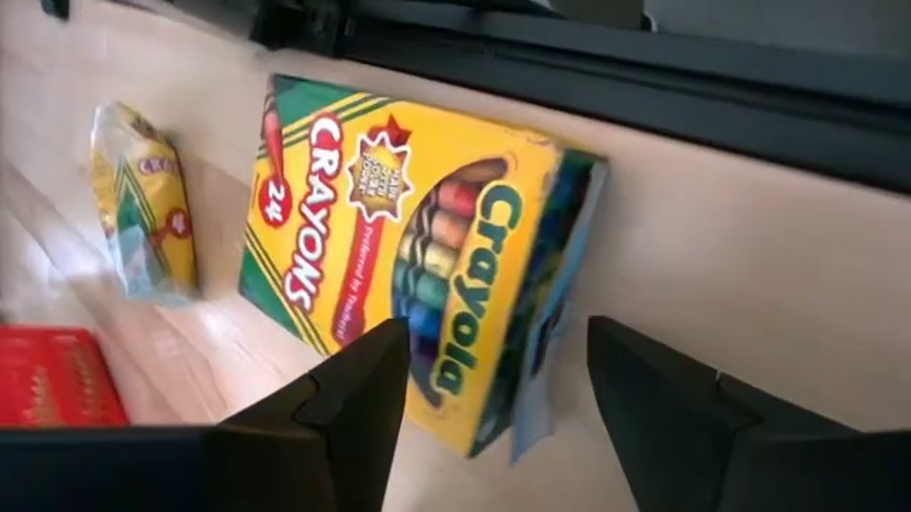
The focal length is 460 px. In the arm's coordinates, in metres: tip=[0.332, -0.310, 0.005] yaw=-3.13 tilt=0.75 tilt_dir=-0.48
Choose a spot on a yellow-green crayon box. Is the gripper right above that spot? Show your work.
Yellow-green crayon box: pixel (413, 263)
Spot straight below the gripper: (501, 340)
Gap right in the picture ≈ -0.014 m
Gap up in the picture ≈ 0.019 m
Picture right, in the arm's axes = (cos(yaw), sin(yaw)) = (cos(-3.13), sin(-3.13)) = (-1.000, -0.012)
Picture up, in the arm's axes = (-sin(yaw), cos(yaw)) = (0.012, -1.000)
Move = gap right × picture right + gap up × picture up = -0.014 × (-1.000, -0.012) + 0.019 × (0.012, -1.000) = (0.014, -0.019) m
New position = tip + move = (0.332, -0.310) + (0.014, -0.019) = (0.346, -0.329) m
Distance to move = √(0.014² + (-0.019)²) = 0.024 m
Lined up (within 0.02 m)? 0.024 ≥ 0.02, so no
